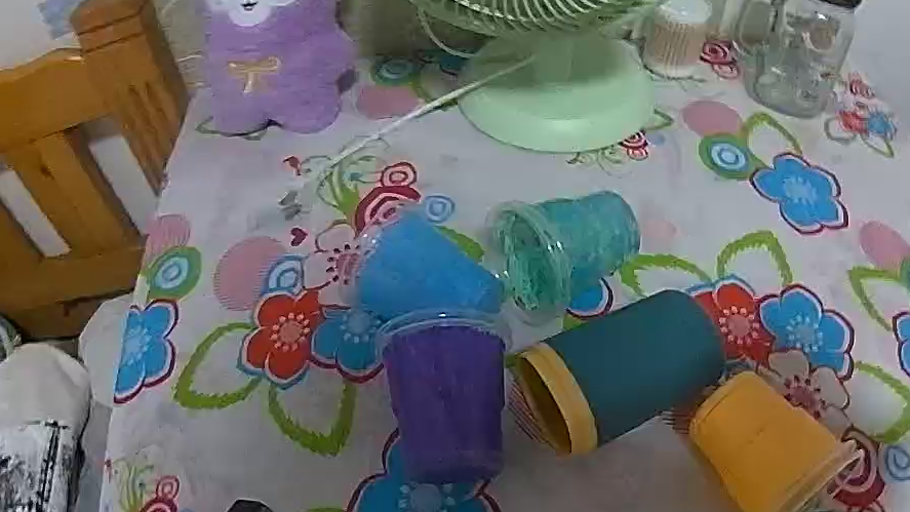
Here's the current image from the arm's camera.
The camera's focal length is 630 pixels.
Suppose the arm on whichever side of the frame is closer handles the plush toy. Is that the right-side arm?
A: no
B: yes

A

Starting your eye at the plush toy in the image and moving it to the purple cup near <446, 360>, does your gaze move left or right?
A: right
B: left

A

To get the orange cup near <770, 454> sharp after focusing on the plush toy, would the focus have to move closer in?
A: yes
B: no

A

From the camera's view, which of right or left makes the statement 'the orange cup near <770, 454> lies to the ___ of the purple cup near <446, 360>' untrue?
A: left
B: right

A

